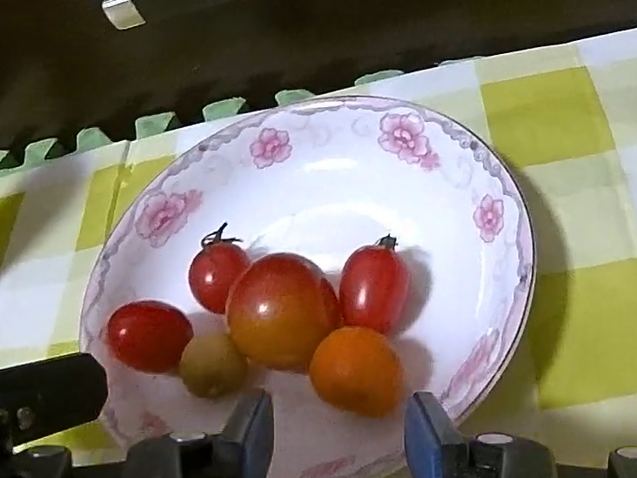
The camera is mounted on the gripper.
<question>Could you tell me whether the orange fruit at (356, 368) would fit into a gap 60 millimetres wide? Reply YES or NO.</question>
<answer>YES</answer>
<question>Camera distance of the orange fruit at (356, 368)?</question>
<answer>Approximately 0.207 metres</answer>
